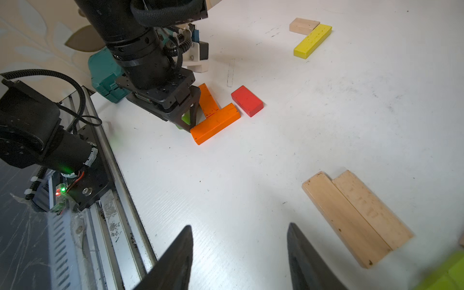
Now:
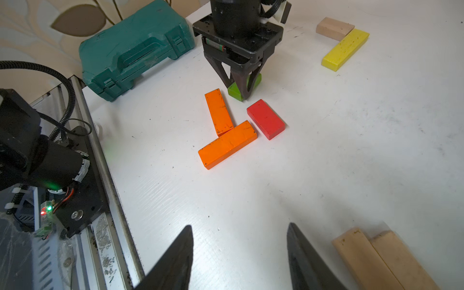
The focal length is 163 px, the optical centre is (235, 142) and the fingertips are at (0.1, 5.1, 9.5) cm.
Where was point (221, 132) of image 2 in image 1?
[209, 114]
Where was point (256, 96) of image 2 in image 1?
[239, 83]
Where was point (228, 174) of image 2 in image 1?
[216, 146]
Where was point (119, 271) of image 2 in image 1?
[124, 233]
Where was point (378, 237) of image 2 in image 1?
[338, 177]
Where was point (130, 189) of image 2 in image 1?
[133, 169]
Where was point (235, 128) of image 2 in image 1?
[221, 110]
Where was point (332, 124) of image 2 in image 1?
[302, 99]
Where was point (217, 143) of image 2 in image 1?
[206, 122]
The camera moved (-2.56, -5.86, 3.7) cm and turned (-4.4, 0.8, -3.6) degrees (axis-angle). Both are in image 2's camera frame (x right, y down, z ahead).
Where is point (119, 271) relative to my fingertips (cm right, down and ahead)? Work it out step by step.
Same point in image 1: (124, 233)
Lens distortion: small
Corrected for the turn = (124, 233) rotated by (4.4, -0.8, 3.6) degrees = (120, 211)
Shift in y = 211 - 271 = -60 px
Pixels from centre = 211 - 142 = 69 px
Depth = (focal length * move down - pixels from centre * move ahead) / shift = (163 * (-5.86) - 69 * 3.7) / (-60) = (-955.18 - 255.3) / (-60) = -1210.48 / (-60) = 20.2 cm
Right of the camera ≈ -14.5 cm
Down from the camera ≈ 15.0 cm
Offset = (right, down, depth) - fingertips = (-14.5, 15.0, 20.2) - (0.1, 5.1, 9.5) = (-14.6, 9.9, 10.7) cm
Between the fingers? no
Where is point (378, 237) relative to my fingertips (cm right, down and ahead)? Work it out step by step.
Same point in image 1: (338, 177)
Lens distortion: small
Corrected for the turn = (338, 177) rotated by (4.4, -0.8, 3.6) degrees = (331, 170)
Shift in y = 170 - 237 = -67 px
Pixels from centre = 170 - 142 = 28 px
Depth = (focal length * move down - pixels from centre * move ahead) / shift = (163 * (-5.86) - 28 * 3.7) / (-67) = (-955.18 - 103.6) / (-67) = -1058.78 / (-67) = 15.8 cm
Right of the camera ≈ 14.0 cm
Down from the camera ≈ 8.7 cm
Offset = (right, down, depth) - fingertips = (14.0, 8.7, 15.8) - (0.1, 5.1, 9.5) = (13.9, 3.6, 6.3) cm
Between the fingers? no
